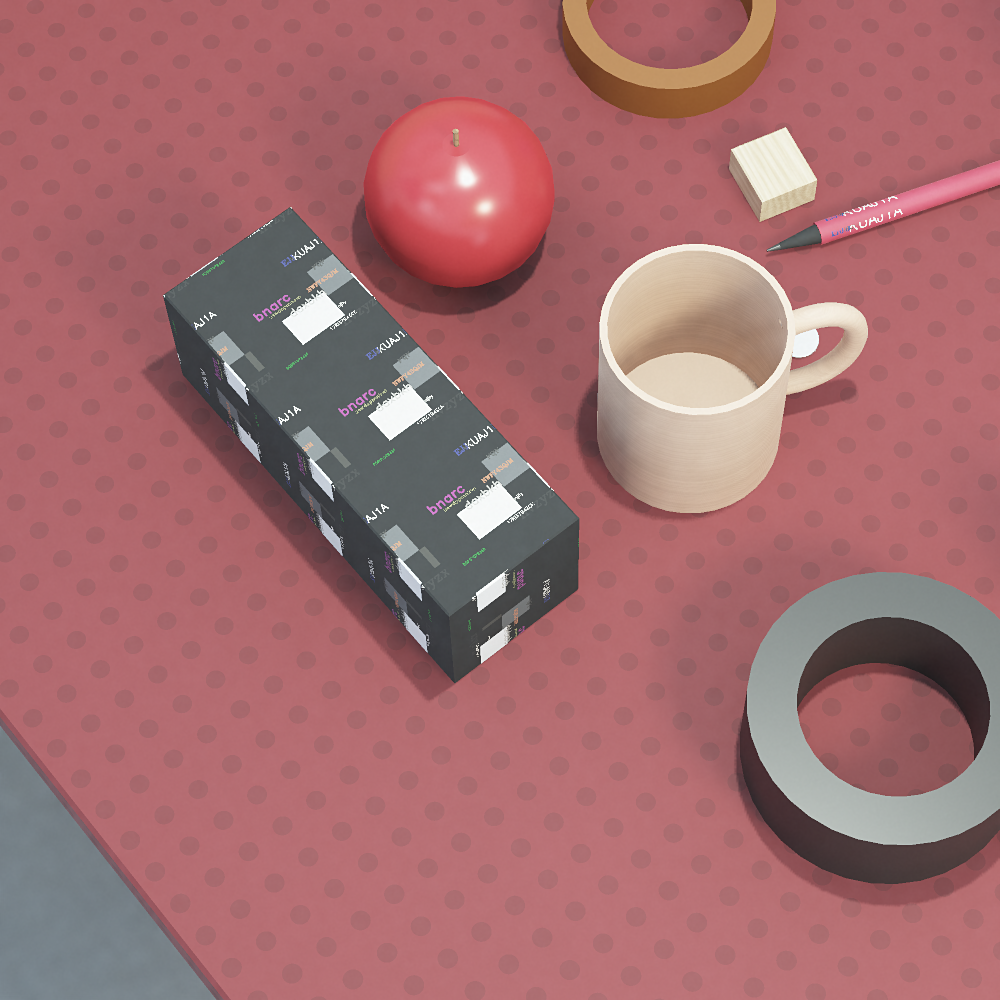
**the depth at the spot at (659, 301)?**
1.20 m.

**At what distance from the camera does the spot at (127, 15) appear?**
1.33 m.

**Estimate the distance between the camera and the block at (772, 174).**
1.26 m.

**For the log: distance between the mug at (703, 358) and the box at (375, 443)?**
0.17 m.

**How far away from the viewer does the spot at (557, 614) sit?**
1.19 m.

